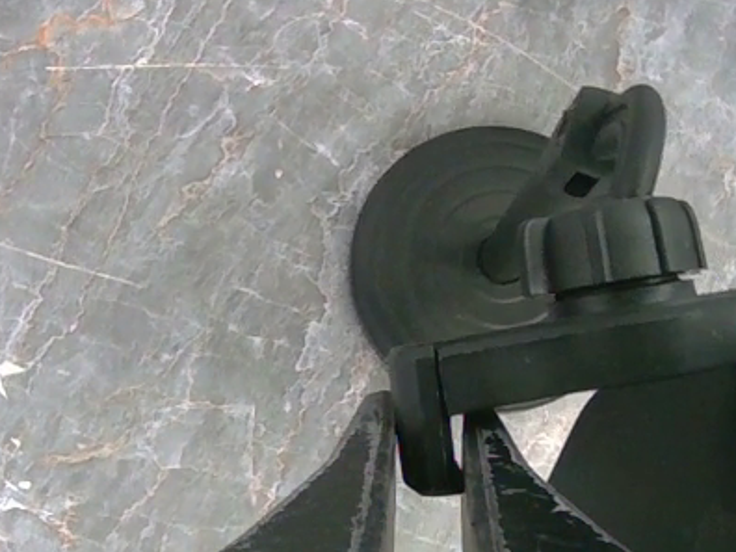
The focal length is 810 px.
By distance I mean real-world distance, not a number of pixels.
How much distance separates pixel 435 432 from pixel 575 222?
0.131ft

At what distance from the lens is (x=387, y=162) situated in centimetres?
32.5

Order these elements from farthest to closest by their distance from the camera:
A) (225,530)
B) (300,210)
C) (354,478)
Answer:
(300,210) > (225,530) > (354,478)

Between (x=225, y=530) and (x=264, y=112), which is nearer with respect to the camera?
(x=225, y=530)

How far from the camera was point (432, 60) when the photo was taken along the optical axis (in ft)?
1.10

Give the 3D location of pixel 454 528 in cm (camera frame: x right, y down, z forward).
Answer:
(3.3, 9.6, 29.8)

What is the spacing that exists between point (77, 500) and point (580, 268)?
0.781 ft

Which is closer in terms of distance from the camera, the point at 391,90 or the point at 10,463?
the point at 10,463

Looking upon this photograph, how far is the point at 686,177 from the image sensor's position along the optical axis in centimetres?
32.7

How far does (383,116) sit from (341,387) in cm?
11.0

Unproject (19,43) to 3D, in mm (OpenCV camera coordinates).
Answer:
(-134, -89, 330)

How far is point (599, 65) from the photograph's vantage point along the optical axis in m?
0.34

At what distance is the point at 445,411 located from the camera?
0.425ft

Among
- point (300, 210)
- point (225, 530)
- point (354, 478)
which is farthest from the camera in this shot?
point (300, 210)

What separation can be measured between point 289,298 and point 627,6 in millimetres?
190

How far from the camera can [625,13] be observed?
34.1 cm

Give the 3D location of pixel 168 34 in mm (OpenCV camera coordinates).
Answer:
(-78, -95, 333)

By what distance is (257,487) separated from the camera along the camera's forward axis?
299mm

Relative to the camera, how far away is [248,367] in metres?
0.31

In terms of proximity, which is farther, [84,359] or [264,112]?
[264,112]

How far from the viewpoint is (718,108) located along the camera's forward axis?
33.4cm

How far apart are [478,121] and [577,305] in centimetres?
21.6
